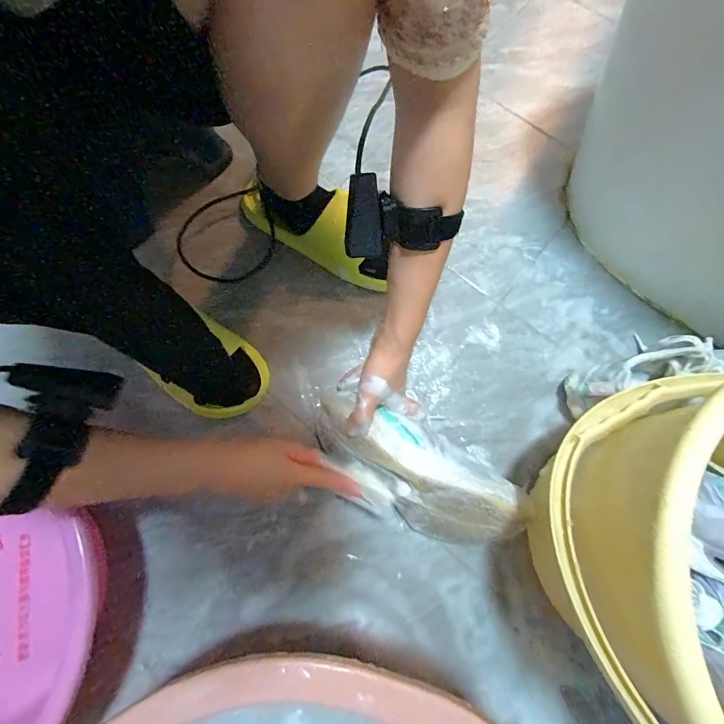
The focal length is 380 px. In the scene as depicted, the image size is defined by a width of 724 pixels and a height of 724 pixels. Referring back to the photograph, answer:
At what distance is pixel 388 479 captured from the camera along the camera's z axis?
0.415 meters

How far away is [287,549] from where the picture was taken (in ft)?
1.472

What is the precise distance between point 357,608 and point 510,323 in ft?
1.313

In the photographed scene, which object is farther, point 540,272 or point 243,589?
point 540,272

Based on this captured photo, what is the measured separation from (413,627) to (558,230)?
1.855 feet

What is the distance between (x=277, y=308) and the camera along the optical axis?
0.523 metres

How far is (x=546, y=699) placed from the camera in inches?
16.00

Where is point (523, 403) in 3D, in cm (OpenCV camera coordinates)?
(21.2, 5.4, 48.9)

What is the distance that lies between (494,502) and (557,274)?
344 millimetres

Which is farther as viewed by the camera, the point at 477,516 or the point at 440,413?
the point at 440,413

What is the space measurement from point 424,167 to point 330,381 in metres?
0.289

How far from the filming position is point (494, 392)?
1.618 ft

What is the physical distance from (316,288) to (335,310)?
43mm

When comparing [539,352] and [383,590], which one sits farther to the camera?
[539,352]

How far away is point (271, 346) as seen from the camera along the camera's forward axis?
510 millimetres

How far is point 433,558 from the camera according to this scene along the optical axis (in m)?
0.445

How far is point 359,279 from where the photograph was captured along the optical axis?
20.25 inches

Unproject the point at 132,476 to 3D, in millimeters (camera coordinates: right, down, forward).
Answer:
(-275, 137, 462)

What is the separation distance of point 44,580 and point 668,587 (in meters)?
0.599

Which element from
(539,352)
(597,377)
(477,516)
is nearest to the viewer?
(477,516)

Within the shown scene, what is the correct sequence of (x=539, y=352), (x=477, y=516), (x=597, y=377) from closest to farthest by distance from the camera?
1. (x=477, y=516)
2. (x=597, y=377)
3. (x=539, y=352)

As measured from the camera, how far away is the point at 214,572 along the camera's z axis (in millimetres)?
446

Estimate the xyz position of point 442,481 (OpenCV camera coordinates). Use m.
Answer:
(0.083, 0.122, 0.387)
